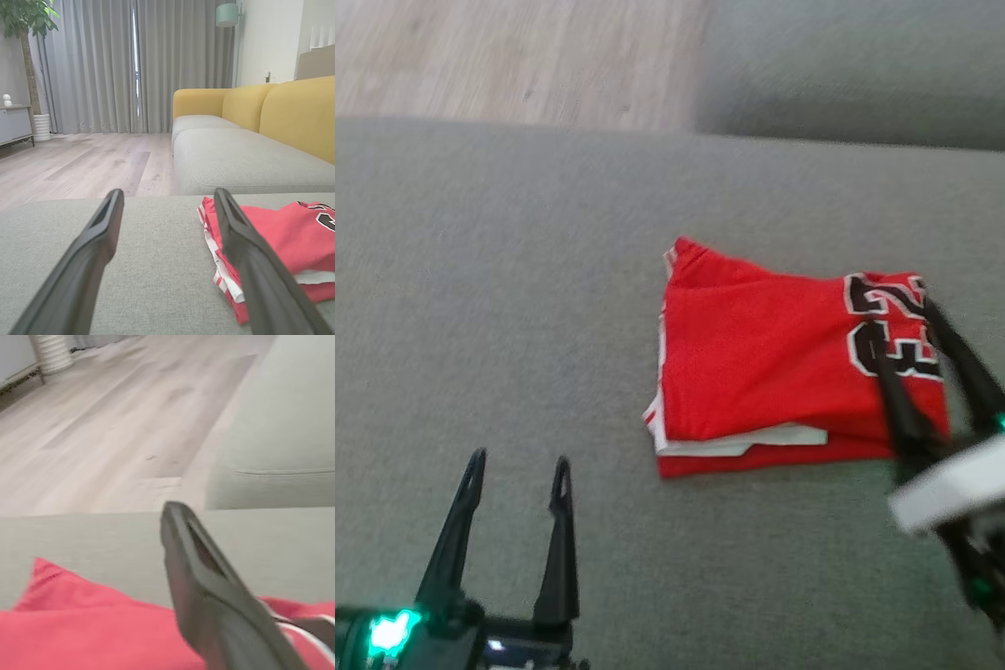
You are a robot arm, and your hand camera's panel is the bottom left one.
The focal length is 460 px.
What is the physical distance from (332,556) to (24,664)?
20.1 centimetres

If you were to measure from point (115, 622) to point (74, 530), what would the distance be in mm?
205

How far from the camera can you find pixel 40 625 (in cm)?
23.9

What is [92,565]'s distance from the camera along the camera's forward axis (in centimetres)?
35.6

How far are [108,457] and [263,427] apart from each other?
40.45 inches

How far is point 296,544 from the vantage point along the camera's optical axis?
0.334m

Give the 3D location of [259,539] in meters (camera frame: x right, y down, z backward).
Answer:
(0.063, 0.026, -0.349)

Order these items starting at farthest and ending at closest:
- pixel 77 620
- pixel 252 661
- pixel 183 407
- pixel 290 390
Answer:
pixel 183 407 → pixel 290 390 → pixel 77 620 → pixel 252 661

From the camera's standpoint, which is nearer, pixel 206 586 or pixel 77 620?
pixel 206 586

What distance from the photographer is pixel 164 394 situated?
2075mm

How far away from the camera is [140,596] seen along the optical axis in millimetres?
307

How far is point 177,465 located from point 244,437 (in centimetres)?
80.4

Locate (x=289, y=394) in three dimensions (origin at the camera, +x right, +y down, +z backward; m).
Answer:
(0.158, -0.144, -0.650)

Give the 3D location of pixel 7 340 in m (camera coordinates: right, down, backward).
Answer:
(-0.991, -1.029, -2.700)

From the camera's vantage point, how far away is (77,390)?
2.601 m

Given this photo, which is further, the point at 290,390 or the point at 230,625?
the point at 290,390

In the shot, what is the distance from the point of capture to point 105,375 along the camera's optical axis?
9.090 feet

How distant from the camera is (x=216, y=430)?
1.540m

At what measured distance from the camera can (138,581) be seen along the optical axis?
32.3 centimetres

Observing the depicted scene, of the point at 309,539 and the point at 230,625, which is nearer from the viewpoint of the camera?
the point at 230,625

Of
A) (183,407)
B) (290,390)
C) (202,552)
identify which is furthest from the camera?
(183,407)

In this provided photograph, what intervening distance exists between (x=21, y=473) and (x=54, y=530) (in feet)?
4.250

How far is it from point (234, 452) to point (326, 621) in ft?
1.275
